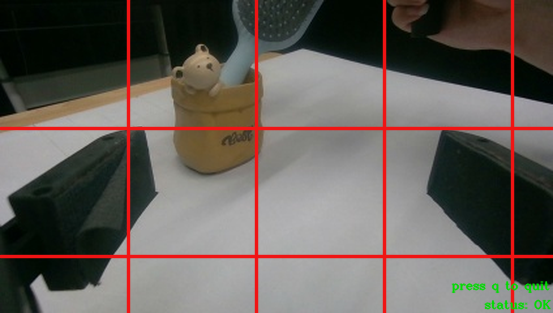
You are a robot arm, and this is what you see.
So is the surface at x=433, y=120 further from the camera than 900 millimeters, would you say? no
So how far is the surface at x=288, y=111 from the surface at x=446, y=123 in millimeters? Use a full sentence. The straight-line distance between the surface at x=288, y=111 and the surface at x=446, y=123 is 304 millimeters.
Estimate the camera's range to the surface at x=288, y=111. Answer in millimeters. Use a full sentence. The estimated depth of the surface at x=288, y=111 from the camera is 549 millimeters.
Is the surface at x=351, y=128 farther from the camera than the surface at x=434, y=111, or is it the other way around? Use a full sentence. Comparing the surface at x=351, y=128 with the surface at x=434, y=111, the object at greater depth is the surface at x=434, y=111.
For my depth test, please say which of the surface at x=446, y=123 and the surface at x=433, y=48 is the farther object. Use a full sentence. Between the surface at x=446, y=123 and the surface at x=433, y=48, the greater distance from the camera belongs to the surface at x=433, y=48.
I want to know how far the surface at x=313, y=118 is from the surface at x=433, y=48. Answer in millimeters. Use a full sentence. The estimated distance from the surface at x=433, y=48 to the surface at x=313, y=118 is 473 millimeters.
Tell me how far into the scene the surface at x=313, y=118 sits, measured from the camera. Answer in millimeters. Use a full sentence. The camera sees the surface at x=313, y=118 at a depth of 531 millimeters.
